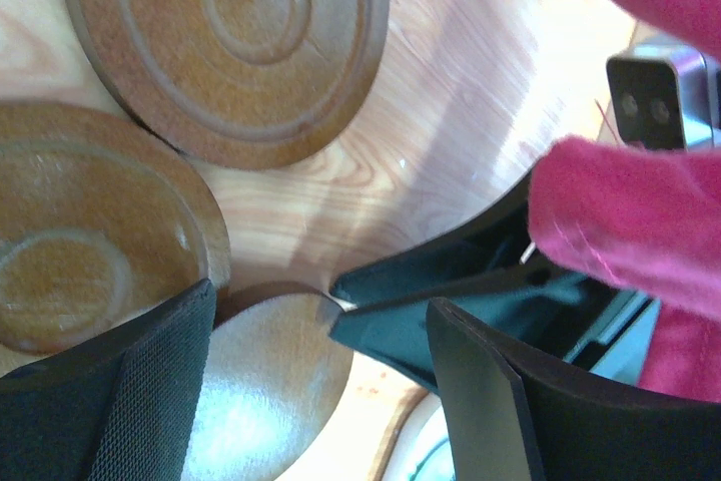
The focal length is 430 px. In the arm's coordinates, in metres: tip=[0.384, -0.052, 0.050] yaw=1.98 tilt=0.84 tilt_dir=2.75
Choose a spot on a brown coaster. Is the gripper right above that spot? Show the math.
Brown coaster: pixel (242, 75)
Where the gripper would land: (261, 263)
Gap right in the image: about -0.012 m
Gap up in the image: about 0.071 m
Image right, in the arm's axes = (cos(yaw), sin(yaw)) = (cos(1.98), sin(1.98)) = (-0.398, 0.917)
Image up, in the arm's axes = (-sin(yaw), cos(yaw)) = (-0.917, -0.398)
Move = gap right * image right + gap up * image up = -0.012 * (-0.398, 0.917) + 0.071 * (-0.917, -0.398) = (-0.060, -0.039) m
Goal = tip + move = (0.384, -0.052) + (-0.060, -0.039) = (0.324, -0.091) m
Length of the move = sqrt((-0.060)^2 + (-0.039)^2) = 0.072 m
Lined up (within 0.02 m)? 0.072 >= 0.02, so no
